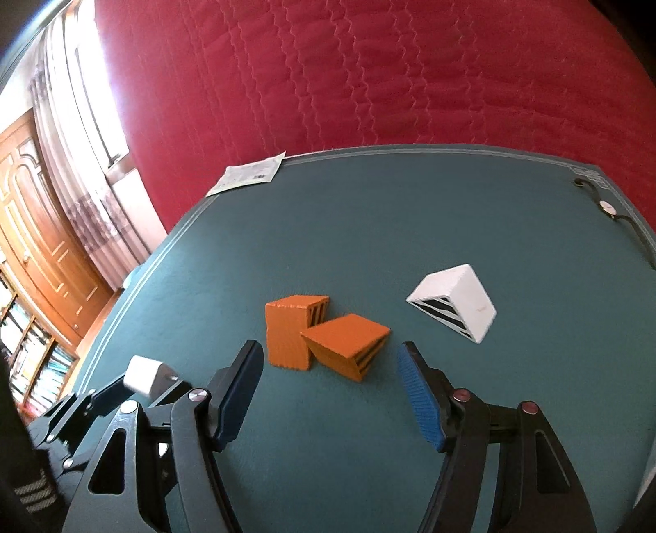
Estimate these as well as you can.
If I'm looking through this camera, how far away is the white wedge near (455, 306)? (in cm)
12.8 cm
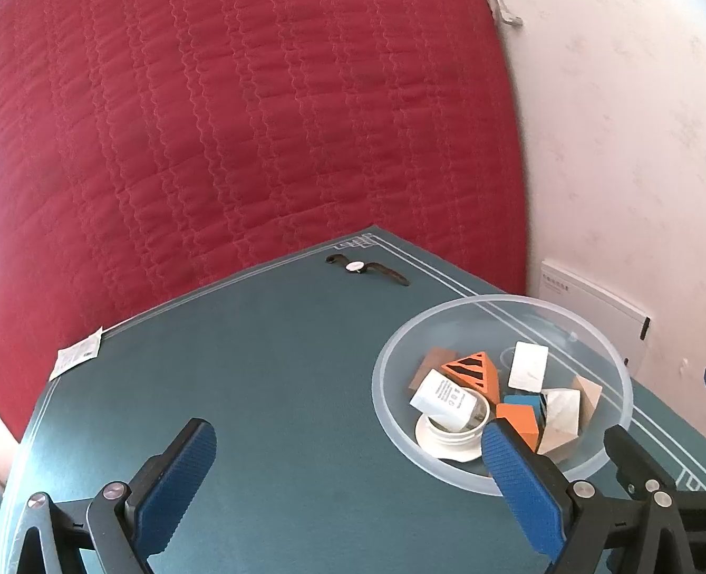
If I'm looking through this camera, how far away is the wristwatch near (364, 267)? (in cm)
49.7 cm
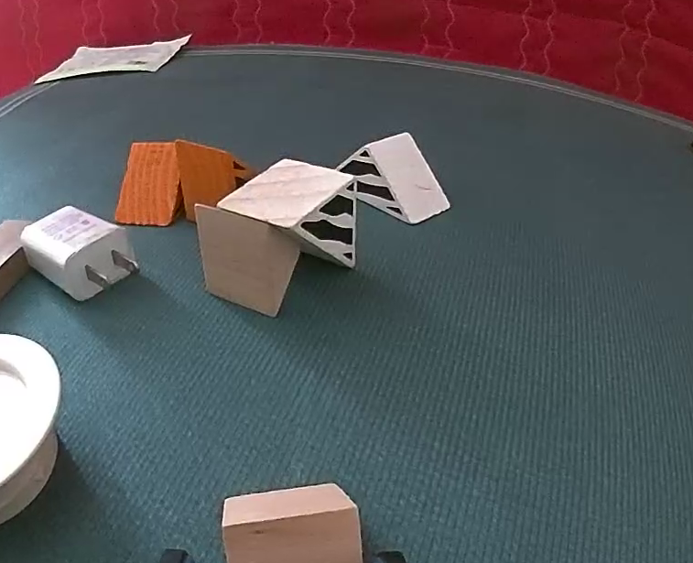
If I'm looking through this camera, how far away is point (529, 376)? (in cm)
17.4 cm
